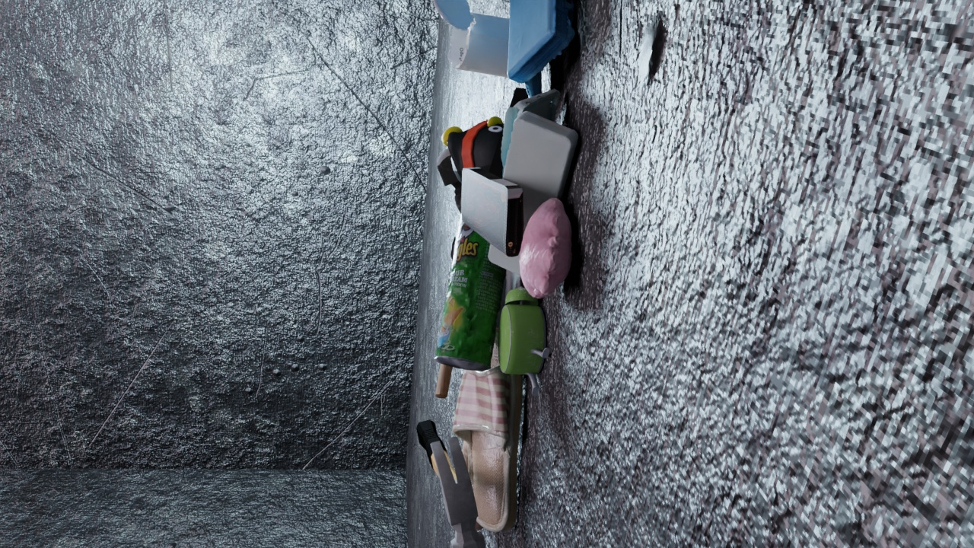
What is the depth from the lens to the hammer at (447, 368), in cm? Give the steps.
Edge pixels: (458, 237), (438, 397)
Actual size across the line of sight: about 28.1 cm
Apparent size = sqrt((458 - 438)^2 + (397 - 237)^2) = 161 px
Focal length: about 700 px
Distance from the camera = focal length * actual size / apparent size = 700 * 28.1 / 161 = 122.2 cm
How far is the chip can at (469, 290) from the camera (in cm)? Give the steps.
Edge pixels: (481, 236), (458, 368)
Actual size across the line of sight: about 16.7 cm
Apparent size = sqrt((481 - 458)^2 + (368 - 236)^2) = 134 px
Distance from the camera = focal length * actual size / apparent size = 700 * 16.7 / 134 = 87.2 cm
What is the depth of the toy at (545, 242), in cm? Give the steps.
Edge pixels: (545, 200), (545, 296)
Actual size across the line of sight: about 9.4 cm
Apparent size = 296 - 200 = 96 px
Distance from the camera = focal length * actual size / apparent size = 700 * 9.4 / 96 = 68.5 cm
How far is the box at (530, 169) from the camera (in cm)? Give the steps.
Edge pixels: (546, 91), (517, 274)
Actual size across the line of sight: about 20.6 cm
Apparent size = sqrt((546 - 517)^2 + (274 - 91)^2) = 185 px
Distance from the camera = focal length * actual size / apparent size = 700 * 20.6 / 185 = 77.9 cm
